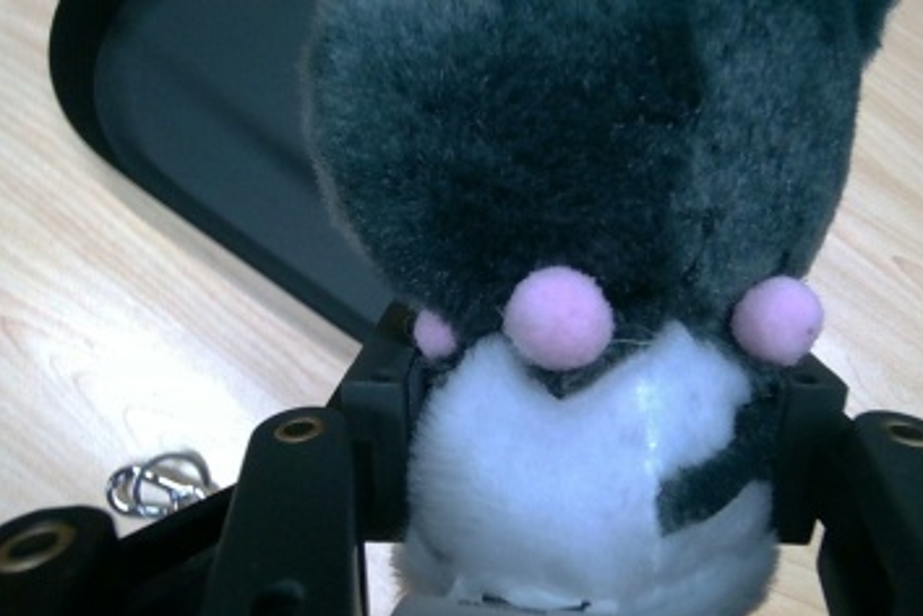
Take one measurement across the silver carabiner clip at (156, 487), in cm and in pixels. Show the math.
Physical span ≈ 4.5 cm
Endpoints: (111, 503), (207, 471)
Apparent span = √((207 - 111)² + (503 - 471)²) = 101 px
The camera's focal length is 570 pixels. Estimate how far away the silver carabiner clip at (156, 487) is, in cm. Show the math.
Distance from the camera = focal length × physical span / apparent span = 570 × 4.5 / 101 = 25.4 cm
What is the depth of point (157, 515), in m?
0.263
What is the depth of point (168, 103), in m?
0.294
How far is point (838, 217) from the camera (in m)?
0.308
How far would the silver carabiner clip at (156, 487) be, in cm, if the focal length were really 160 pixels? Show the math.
Distance from the camera = focal length × physical span / apparent span = 160 × 4.5 / 101 = 7.1 cm
